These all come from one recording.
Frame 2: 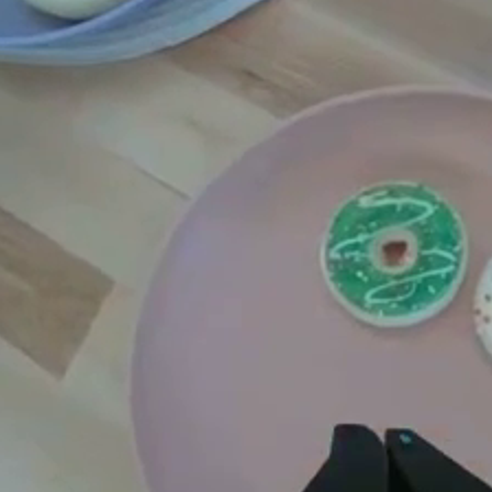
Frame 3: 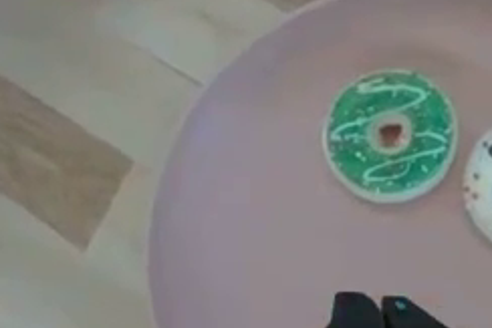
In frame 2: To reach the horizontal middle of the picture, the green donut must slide left.
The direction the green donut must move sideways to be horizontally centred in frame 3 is left.
